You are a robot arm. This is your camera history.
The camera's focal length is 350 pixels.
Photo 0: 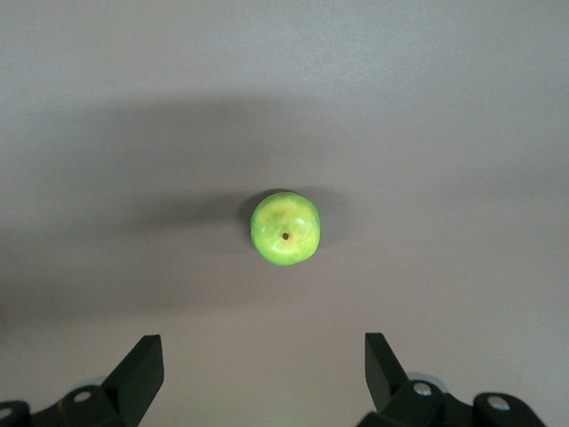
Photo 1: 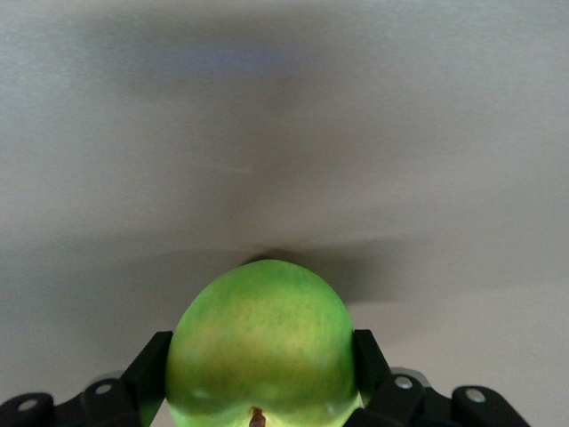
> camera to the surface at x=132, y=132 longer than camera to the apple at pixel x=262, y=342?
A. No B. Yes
B
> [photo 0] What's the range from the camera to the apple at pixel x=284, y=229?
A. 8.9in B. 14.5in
B
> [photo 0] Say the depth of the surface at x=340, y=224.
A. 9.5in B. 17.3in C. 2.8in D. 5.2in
B
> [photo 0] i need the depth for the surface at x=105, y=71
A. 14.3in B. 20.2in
A
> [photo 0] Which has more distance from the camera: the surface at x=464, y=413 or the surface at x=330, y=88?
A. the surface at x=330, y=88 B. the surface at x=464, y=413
A
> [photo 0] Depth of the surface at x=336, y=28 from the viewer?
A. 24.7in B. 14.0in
B
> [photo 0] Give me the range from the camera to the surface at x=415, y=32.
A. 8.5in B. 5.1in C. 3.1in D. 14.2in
D
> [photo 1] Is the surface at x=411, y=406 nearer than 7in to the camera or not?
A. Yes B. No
A
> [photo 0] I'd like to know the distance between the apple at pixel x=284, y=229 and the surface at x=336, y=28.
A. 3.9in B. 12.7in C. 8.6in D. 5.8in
C
